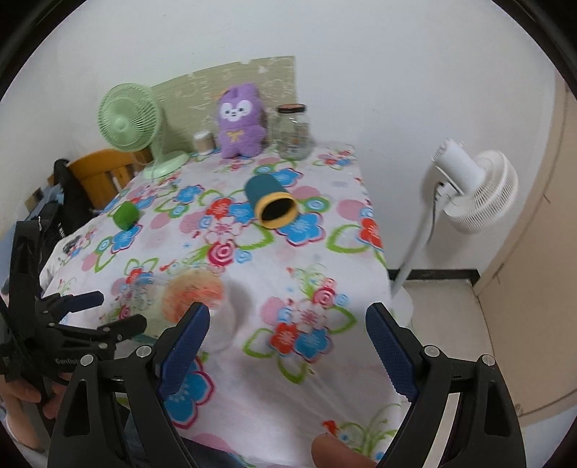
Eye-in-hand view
Q: Of the two, the point at [243, 342] and the white fan @ [473, 191], which is closest to the camera?
1) the point at [243, 342]
2) the white fan @ [473, 191]
A: 1
Q: The point at [416, 146] and the point at [243, 342]: distance?
1) 1370 millimeters
2) 739 millimeters
A: 2
Q: What's the spatial distance between the point at [205, 139] and the white fan @ [473, 191]?
1) 825 millimeters
2) 1197 millimeters
3) 1736 millimeters
A: 1
